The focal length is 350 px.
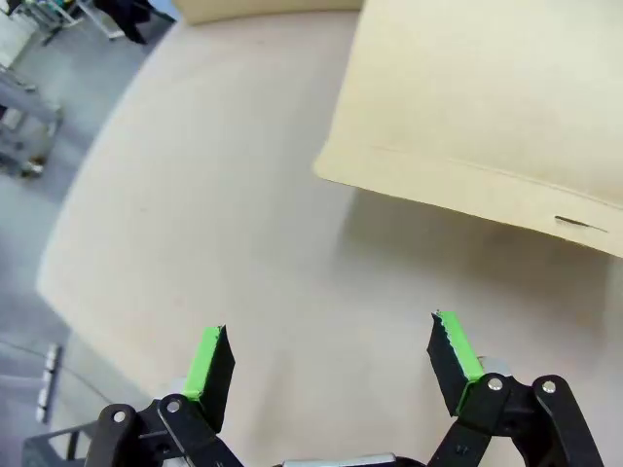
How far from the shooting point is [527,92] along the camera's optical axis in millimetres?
130

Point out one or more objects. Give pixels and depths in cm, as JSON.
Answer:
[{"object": "lid", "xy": [486, 96], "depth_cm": 13.7}]

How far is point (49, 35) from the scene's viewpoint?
9.776ft

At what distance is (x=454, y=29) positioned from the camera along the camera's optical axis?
0.500 ft

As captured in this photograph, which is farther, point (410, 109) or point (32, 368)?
point (32, 368)

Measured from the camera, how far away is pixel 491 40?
14.4 centimetres

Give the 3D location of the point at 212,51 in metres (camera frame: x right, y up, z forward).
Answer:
(-0.106, 0.201, 0.332)

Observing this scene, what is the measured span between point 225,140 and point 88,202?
17.5cm

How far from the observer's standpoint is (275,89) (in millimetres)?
285

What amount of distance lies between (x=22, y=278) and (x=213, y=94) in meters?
2.158

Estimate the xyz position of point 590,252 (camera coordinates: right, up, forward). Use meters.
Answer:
(0.177, -0.009, 0.175)

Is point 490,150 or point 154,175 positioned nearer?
point 490,150

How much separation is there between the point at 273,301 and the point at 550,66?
214 mm

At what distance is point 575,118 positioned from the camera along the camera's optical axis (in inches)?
4.67

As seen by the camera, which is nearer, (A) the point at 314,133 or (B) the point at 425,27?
(B) the point at 425,27

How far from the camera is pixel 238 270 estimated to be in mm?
245

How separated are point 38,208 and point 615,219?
2509 mm

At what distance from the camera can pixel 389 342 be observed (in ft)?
0.653
